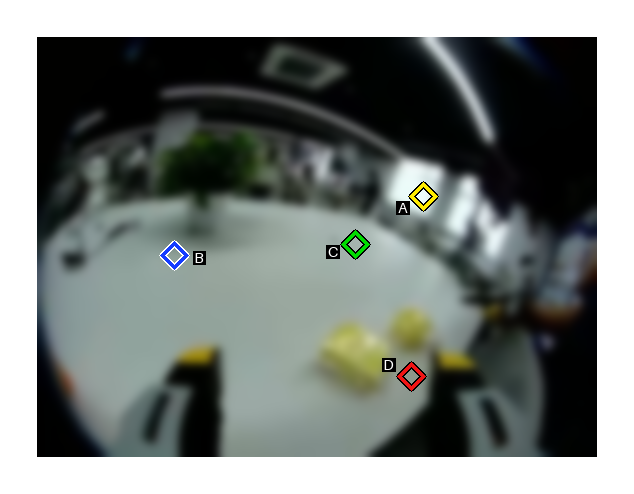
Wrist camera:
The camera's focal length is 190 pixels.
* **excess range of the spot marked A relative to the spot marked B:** 414.0 cm
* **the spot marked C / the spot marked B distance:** 64.2 cm
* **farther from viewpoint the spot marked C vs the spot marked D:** the spot marked C
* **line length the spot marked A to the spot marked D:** 537.4 cm
